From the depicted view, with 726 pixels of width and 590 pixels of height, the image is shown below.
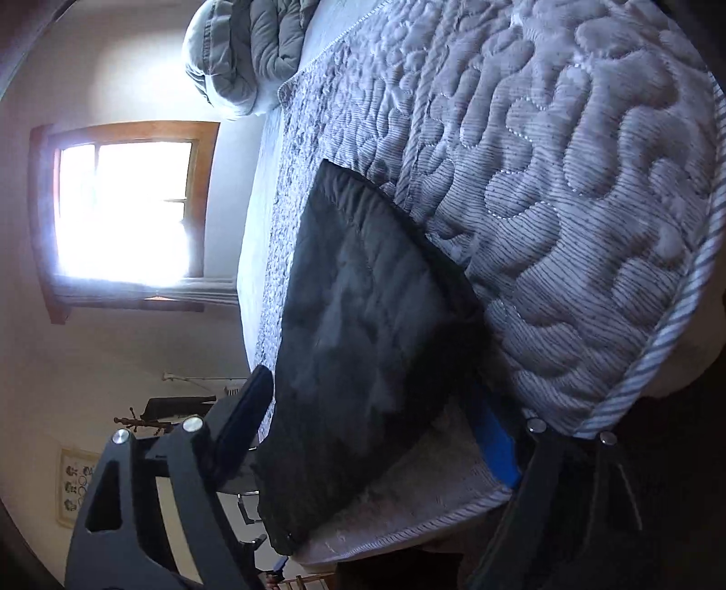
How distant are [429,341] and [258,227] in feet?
3.86

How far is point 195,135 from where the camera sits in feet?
5.25

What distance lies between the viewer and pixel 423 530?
0.416ft

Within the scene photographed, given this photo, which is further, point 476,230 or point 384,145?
point 384,145

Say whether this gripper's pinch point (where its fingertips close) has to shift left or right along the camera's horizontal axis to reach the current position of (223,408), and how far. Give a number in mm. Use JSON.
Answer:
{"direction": "left", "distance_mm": 54}

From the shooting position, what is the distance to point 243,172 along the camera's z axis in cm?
191.6

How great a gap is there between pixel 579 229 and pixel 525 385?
59mm

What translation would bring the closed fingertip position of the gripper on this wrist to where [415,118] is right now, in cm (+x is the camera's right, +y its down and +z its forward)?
(3.0, -14.8, 1.5)

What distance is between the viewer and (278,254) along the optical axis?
1.961ft

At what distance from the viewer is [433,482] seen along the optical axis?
126mm

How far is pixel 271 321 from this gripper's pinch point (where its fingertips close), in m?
0.57

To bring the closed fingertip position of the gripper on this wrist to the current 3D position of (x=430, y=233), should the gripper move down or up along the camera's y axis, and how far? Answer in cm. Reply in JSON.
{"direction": "up", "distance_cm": 7.2}

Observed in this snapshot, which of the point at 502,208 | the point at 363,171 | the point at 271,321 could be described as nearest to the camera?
the point at 502,208

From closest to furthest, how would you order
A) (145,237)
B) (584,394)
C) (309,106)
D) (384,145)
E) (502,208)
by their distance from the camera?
(584,394)
(502,208)
(384,145)
(309,106)
(145,237)

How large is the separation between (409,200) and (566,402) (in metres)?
0.14

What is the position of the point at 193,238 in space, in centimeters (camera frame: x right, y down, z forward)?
(-151.4, -52.7, 208.3)

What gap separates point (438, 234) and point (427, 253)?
0.090ft

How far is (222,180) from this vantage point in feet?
6.19

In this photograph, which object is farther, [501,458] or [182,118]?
[182,118]

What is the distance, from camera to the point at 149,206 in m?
1.81

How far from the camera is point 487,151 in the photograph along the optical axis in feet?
0.32

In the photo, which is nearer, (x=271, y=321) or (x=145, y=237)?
(x=271, y=321)

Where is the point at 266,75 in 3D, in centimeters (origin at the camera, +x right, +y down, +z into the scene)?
(-32.2, -72.4, 64.3)

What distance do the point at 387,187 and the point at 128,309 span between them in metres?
3.13

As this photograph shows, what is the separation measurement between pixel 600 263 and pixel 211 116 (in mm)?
2390

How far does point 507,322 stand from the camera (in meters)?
0.10

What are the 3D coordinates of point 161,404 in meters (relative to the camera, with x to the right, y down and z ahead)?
(-1.873, 0.980, 1.904)
